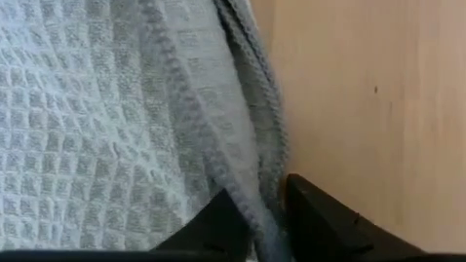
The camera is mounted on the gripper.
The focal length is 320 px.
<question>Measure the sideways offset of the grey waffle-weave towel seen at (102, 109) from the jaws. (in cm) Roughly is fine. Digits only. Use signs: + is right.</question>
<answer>-6</answer>
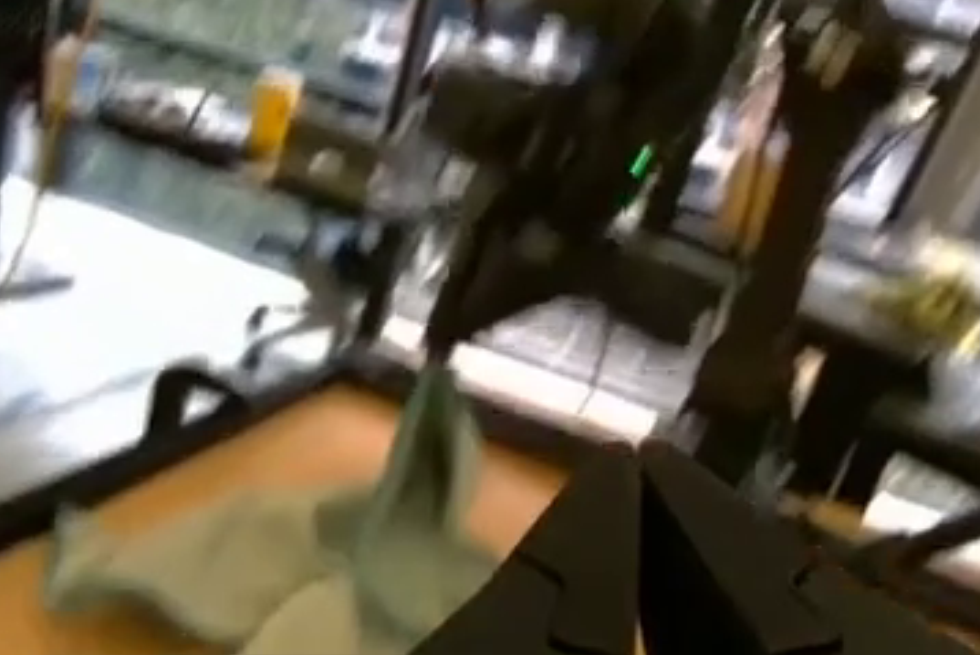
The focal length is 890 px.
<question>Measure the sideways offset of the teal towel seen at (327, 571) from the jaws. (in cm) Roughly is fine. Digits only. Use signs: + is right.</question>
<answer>-14</answer>
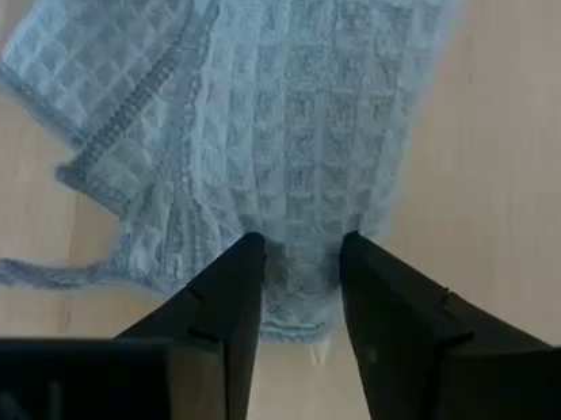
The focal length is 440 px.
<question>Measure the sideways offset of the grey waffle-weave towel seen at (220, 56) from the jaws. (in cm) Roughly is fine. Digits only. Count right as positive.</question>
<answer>-2</answer>
